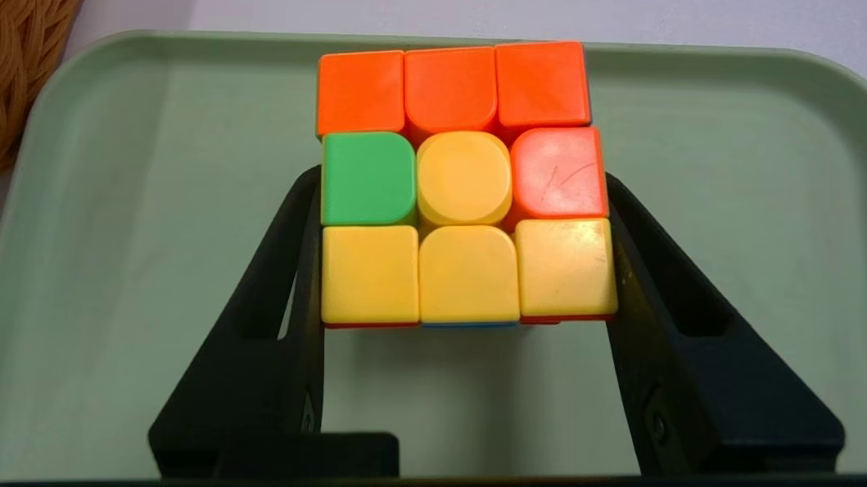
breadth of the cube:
19 mm
